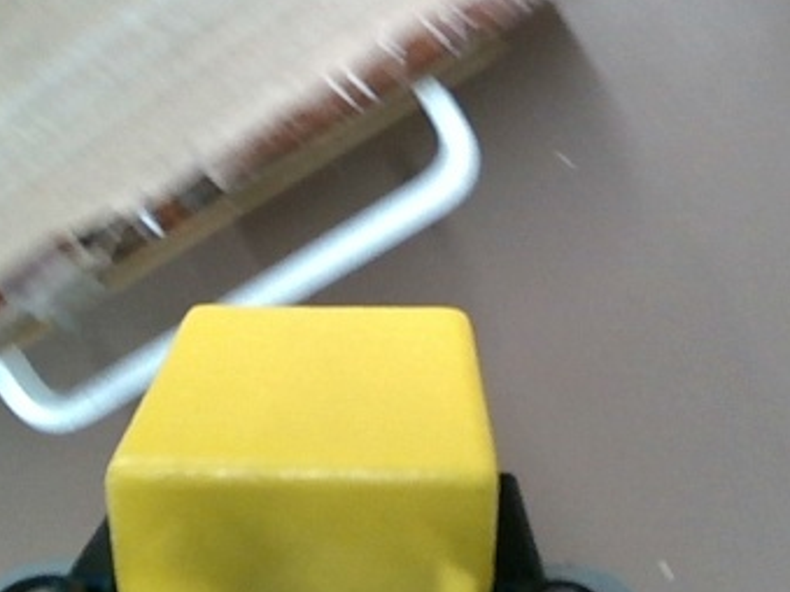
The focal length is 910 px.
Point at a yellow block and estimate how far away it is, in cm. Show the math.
Location: (304, 476)
Edges: (113, 529), (492, 529)
Apparent size = 492 - 113 = 379 px
Actual size ≈ 4.8 cm
Depth = focal length · actual size / apparent size = 910 · 4.8 / 379 = 11.5 cm
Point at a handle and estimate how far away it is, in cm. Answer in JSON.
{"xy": [418, 203], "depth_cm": 26.4}
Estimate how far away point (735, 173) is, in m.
0.40
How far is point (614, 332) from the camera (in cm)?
40.3
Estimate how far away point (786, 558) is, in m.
0.40
